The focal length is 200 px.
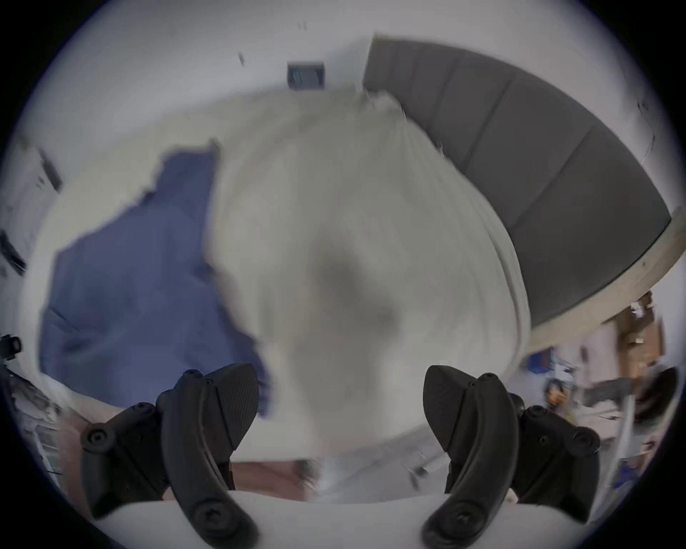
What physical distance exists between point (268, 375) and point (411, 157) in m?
0.44

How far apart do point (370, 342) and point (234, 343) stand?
0.482 feet

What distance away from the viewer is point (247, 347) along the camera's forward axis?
7.52 inches

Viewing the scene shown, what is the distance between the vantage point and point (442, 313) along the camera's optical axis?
225 millimetres

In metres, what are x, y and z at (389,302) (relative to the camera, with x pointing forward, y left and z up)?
(0.228, -0.053, -0.032)

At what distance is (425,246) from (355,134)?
30.6 centimetres

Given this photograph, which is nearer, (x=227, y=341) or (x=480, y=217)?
(x=227, y=341)

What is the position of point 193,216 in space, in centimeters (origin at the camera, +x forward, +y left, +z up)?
(25.0, 23.1, 9.0)

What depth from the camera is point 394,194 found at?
30.2 centimetres

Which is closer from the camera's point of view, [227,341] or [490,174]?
[227,341]

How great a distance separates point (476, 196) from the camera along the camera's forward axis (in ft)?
0.98

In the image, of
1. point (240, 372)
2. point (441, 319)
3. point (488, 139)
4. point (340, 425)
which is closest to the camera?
point (240, 372)

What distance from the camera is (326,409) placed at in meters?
0.18

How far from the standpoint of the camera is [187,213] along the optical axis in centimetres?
25.0

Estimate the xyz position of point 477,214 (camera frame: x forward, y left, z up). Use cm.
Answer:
(28.0, -22.2, 10.0)

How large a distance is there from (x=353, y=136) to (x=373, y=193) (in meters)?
0.19

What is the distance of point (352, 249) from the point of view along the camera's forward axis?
253 millimetres

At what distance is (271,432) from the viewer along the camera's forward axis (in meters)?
0.16

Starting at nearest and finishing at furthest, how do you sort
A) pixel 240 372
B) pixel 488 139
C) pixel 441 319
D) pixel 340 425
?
pixel 240 372, pixel 340 425, pixel 441 319, pixel 488 139

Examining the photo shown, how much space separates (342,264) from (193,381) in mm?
199

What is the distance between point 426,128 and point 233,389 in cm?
57.7

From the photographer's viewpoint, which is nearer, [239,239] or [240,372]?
[240,372]

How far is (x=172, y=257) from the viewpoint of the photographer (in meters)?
0.22
